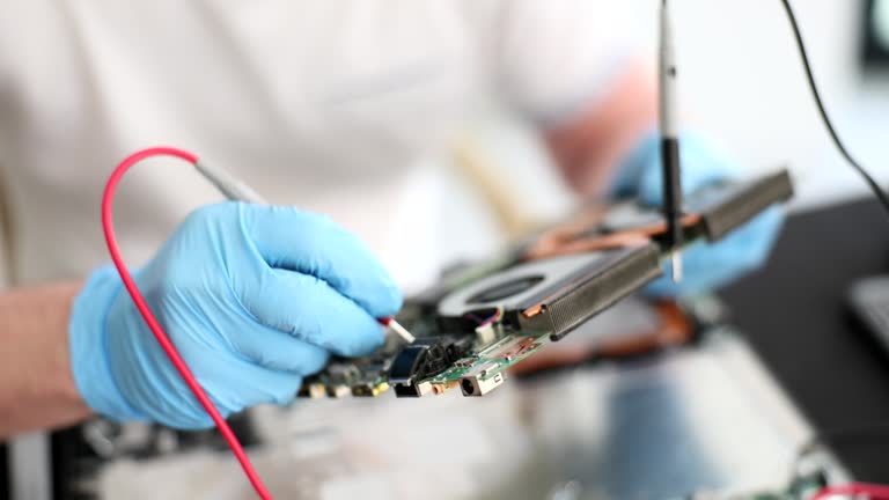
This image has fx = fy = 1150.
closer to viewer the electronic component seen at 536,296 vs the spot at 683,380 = the electronic component seen at 536,296
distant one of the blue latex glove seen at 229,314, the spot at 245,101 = the spot at 245,101
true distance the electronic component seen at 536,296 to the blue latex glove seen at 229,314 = 146 mm
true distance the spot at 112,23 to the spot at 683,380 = 419 mm
